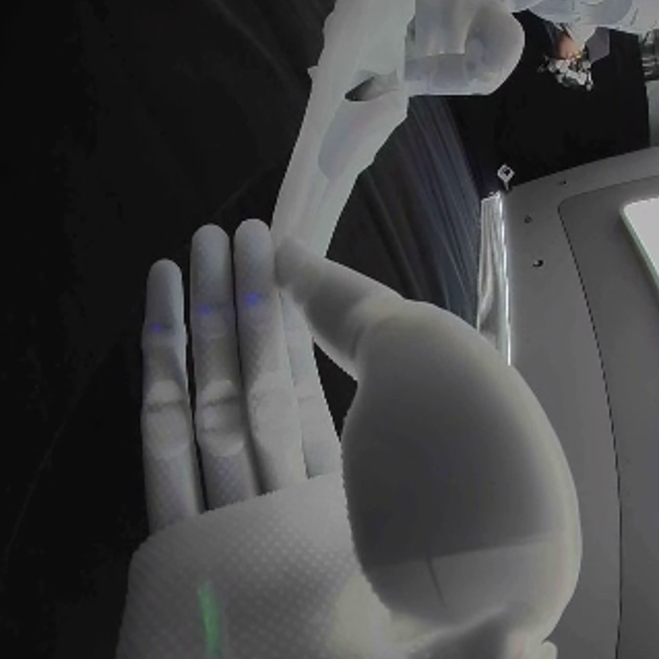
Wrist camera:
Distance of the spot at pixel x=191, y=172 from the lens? 40 cm
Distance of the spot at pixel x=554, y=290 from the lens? 140 cm
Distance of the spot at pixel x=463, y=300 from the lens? 149 cm
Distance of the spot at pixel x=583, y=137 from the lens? 158 cm
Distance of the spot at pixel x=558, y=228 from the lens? 161 cm
